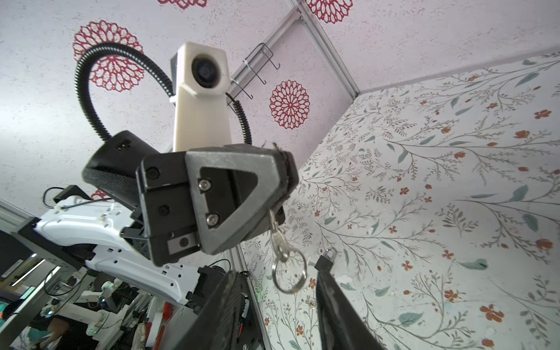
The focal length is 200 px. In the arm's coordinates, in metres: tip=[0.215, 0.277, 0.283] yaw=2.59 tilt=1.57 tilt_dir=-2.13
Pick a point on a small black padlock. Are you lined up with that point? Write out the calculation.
Small black padlock: pixel (324, 263)
Going straight down, the gripper lands: below the image
Offset right in the image ≈ -0.095 m
Offset up in the image ≈ 0.210 m
Image right, in the arm's axes = (cos(yaw), sin(yaw)) = (cos(2.59), sin(2.59)) = (-0.852, 0.524)
Image up, in the arm's axes = (-sin(yaw), cos(yaw)) = (-0.524, -0.852)
Move = offset right × image right + offset up × image up = -0.095 × (-0.852, 0.524) + 0.210 × (-0.524, -0.852) = (-0.029, -0.229) m
New position = tip + move = (0.215, 0.277) + (-0.029, -0.229) = (0.186, 0.048) m
Length of the move = √((-0.029)² + (-0.229)²) = 0.231 m
Lined up (within 0.02 m)? 0.231 ≥ 0.02, so no
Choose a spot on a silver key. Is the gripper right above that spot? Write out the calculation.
Silver key: pixel (277, 239)
Going straight down, the gripper lands: below the image
Offset right in the image ≈ 0.009 m
Offset up in the image ≈ 0.012 m
Image right, in the arm's axes = (cos(yaw), sin(yaw)) = (cos(2.59), sin(2.59)) = (-0.852, 0.524)
Image up, in the arm's axes = (-sin(yaw), cos(yaw)) = (-0.524, -0.852)
Move = offset right × image right + offset up × image up = 0.009 × (-0.852, 0.524) + 0.012 × (-0.524, -0.852) = (-0.014, -0.006) m
New position = tip + move = (0.215, 0.277) + (-0.014, -0.006) = (0.201, 0.271) m
Length of the move = √((-0.014)² + (-0.006)²) = 0.015 m
Lined up (within 0.02 m)? 0.015 < 0.02, so yes
